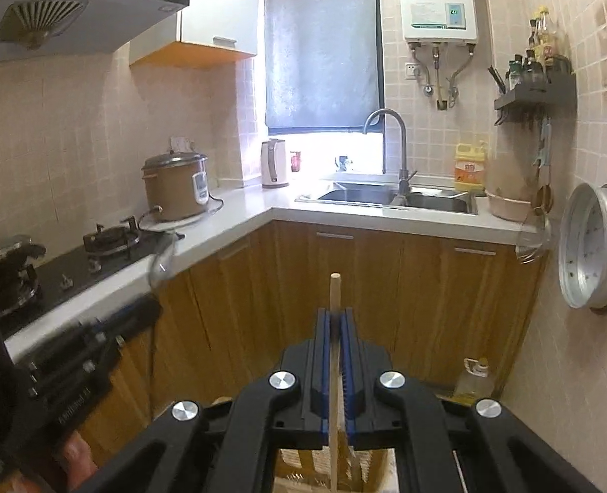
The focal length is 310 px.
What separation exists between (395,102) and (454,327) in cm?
107.9

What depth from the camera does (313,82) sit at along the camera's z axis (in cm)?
150.8

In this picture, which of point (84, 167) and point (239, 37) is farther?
point (239, 37)

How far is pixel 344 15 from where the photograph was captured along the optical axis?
1.286m

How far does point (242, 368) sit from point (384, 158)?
1.193 metres

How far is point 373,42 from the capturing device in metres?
1.287

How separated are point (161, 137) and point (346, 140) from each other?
0.962 m

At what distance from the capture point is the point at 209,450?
0.065 m

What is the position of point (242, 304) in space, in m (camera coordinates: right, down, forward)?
(-0.231, 0.214, 1.133)

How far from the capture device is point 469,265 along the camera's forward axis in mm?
933

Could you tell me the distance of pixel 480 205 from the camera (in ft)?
3.471

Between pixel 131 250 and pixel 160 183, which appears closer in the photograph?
pixel 131 250

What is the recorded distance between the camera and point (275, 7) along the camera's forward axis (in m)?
1.417

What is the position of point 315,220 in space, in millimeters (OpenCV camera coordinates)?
(43, -97, 1136)

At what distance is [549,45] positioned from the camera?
20.88 inches

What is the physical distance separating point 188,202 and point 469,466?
1197 millimetres

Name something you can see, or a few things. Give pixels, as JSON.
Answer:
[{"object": "thin wooden stick", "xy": [334, 371]}]

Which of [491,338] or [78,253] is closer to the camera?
[78,253]
